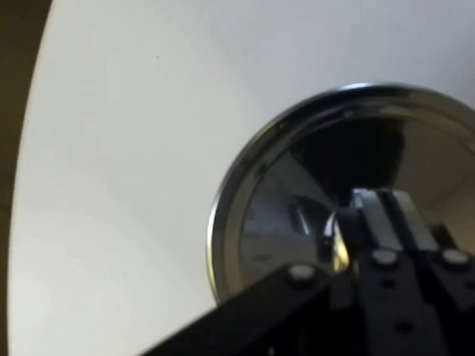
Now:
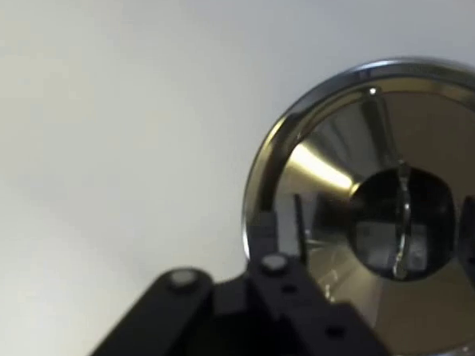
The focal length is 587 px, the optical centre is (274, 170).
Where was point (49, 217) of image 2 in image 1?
[129, 241]
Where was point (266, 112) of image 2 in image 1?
hidden
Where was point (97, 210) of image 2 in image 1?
[167, 243]
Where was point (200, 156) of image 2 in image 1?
hidden
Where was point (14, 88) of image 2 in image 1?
[119, 139]
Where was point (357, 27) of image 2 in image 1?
hidden
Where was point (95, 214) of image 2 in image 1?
[165, 245]
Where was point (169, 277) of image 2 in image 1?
on the gripper
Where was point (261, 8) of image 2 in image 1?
hidden
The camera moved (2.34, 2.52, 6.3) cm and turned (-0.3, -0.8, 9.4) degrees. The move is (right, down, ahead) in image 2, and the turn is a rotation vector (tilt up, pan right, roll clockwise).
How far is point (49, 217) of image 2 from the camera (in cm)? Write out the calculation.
Match in image 1: (129, 241)
Lens distortion: small
Corrected for the turn = (129, 241) rotated by (0.3, 0.8, -9.4) degrees = (151, 260)
Parallax in x = 151 - 49 = 102 px
Pixels from centre = 151 - 274 = -123 px
Depth = (focal length · move right - pixels from centre · move ahead) / parallax = (587 · 2.34 - (-123) · 6.3) / 102 = (1373.58 - (-774.9)) / 102 = 2148.48 / 102 = 21.1 cm
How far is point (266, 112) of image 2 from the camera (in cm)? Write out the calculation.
Match in image 1: hidden, so can't triangulate
Depth ≈ 19.4 cm
